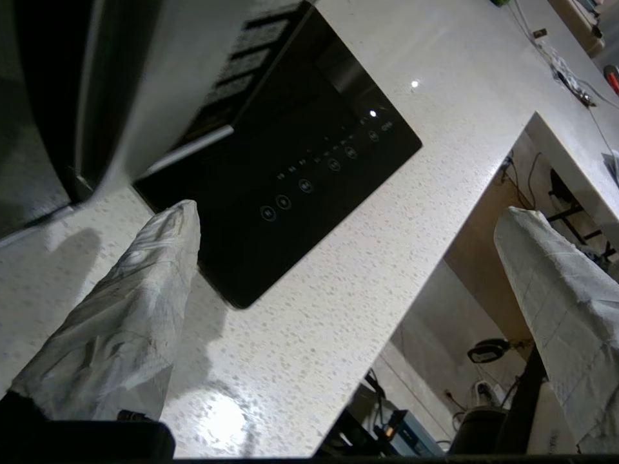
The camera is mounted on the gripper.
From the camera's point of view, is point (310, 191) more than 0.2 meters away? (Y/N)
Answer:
Y
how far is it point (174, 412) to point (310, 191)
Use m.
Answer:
About 0.193 meters.
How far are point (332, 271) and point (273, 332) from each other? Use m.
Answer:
~0.074 meters
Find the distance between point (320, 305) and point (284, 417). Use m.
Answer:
About 0.083 meters.
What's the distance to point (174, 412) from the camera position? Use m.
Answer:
Roughly 0.232 meters.
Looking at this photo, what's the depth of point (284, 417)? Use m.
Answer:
Estimated at 0.265 meters.
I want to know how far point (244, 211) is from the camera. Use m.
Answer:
Maybe 0.306 meters.
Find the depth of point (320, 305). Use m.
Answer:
0.314 meters.
